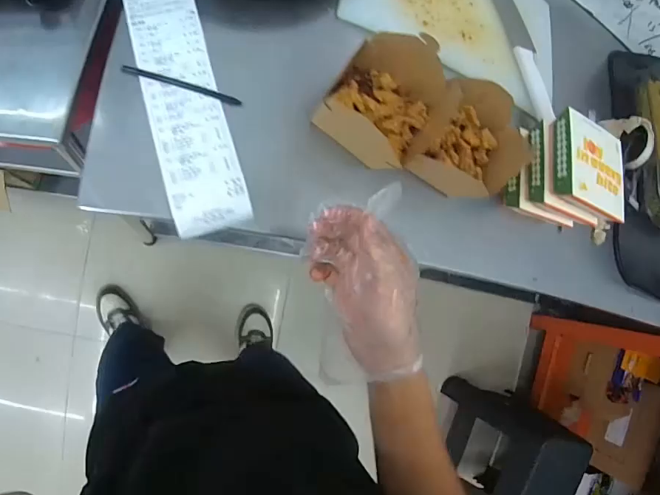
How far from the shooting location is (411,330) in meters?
0.355

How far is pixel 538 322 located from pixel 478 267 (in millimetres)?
1245

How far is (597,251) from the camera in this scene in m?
0.656

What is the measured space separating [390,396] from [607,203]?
1.162 feet

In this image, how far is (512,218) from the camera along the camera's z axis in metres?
0.591

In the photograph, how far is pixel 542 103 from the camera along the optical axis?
58.8 centimetres

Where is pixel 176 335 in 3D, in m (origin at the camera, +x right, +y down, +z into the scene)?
(-0.454, 0.258, 1.280)

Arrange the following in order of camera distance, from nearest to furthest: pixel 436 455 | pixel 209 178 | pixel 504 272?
1. pixel 436 455
2. pixel 209 178
3. pixel 504 272

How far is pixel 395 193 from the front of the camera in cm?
36.8

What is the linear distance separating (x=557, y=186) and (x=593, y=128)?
97 millimetres

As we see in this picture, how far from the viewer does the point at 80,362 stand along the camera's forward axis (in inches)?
44.46

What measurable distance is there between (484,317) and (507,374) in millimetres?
247

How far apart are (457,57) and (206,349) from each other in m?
1.100

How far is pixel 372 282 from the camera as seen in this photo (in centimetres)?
35.3

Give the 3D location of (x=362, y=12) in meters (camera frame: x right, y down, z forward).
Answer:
(0.053, -0.300, 0.525)

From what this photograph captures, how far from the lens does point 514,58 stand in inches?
23.61

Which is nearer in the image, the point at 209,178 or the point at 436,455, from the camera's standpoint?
the point at 436,455

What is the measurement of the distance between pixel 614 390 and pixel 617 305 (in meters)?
0.907

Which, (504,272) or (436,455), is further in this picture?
(504,272)

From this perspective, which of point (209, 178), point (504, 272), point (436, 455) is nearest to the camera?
point (436, 455)

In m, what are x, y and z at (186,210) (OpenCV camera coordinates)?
(-0.142, -0.040, 0.440)

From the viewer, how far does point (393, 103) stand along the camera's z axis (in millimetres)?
484
